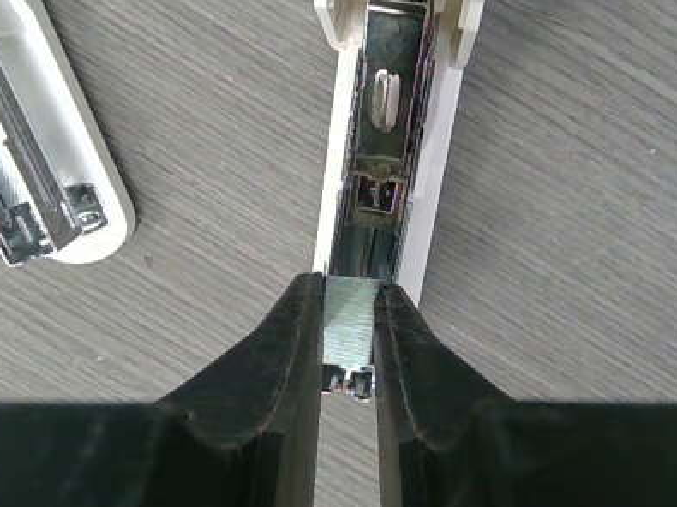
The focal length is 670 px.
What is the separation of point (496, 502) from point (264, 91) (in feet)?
0.495

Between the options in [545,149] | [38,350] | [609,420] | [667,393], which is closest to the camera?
[609,420]

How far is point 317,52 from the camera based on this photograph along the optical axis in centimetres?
16.7

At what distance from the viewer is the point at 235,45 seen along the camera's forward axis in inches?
6.66

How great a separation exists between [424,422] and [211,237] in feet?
0.422

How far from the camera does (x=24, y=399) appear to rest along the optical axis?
0.227 metres

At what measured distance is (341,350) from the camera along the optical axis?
0.159 meters

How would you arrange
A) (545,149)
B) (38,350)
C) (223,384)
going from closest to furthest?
(223,384), (545,149), (38,350)

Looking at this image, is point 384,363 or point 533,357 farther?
point 533,357

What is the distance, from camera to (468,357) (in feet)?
0.636

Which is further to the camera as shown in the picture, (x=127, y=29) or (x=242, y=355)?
(x=127, y=29)

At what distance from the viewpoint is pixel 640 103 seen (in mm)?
159

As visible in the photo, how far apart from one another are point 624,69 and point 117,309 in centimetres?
15.7

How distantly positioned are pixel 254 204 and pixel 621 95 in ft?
0.325

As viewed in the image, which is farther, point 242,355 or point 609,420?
point 242,355

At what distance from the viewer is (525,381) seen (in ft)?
0.636

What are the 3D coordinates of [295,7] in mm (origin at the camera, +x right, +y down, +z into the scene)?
(-11, -61, 163)

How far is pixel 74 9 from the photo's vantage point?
0.172m

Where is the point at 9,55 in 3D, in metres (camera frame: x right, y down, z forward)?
(-0.079, -0.048, 0.161)

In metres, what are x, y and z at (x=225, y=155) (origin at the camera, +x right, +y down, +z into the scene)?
(-0.030, -0.027, 0.181)

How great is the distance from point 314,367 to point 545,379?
0.334 ft

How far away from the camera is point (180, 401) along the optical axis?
8.2 cm

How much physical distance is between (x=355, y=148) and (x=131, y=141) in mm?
76
